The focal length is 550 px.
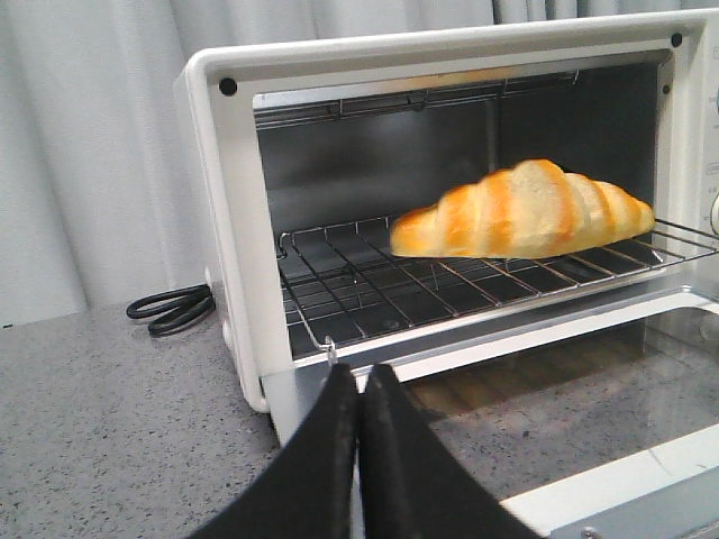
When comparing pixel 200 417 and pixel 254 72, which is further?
pixel 200 417

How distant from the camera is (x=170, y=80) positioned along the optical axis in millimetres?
530

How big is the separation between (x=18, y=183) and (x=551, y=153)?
47.7 centimetres

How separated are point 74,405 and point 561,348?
32.5 cm

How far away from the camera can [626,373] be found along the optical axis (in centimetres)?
32.5

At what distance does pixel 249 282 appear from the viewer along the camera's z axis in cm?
27.3

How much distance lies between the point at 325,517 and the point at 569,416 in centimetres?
26.4

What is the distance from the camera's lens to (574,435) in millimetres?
279

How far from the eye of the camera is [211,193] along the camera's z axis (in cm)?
25.7

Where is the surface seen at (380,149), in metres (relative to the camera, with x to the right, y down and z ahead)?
(0.020, -0.097, 0.552)

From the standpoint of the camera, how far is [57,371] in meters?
0.430

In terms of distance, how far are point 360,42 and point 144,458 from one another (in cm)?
24.8

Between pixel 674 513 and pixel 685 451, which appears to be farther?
pixel 685 451

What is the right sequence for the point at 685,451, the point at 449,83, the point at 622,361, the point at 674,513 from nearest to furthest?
1. the point at 674,513
2. the point at 685,451
3. the point at 449,83
4. the point at 622,361

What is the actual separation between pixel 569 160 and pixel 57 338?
1.523ft

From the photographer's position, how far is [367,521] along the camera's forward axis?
0.071 meters

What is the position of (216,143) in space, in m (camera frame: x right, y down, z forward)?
(-0.065, -0.047, 0.252)

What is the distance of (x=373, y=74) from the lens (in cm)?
27.5

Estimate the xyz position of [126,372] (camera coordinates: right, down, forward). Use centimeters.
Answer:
(-17.3, 9.3, 41.4)

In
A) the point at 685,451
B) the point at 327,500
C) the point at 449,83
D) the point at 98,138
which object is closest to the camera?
the point at 327,500

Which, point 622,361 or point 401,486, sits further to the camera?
point 622,361

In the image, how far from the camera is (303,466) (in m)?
0.075

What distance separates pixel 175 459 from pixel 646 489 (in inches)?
9.00
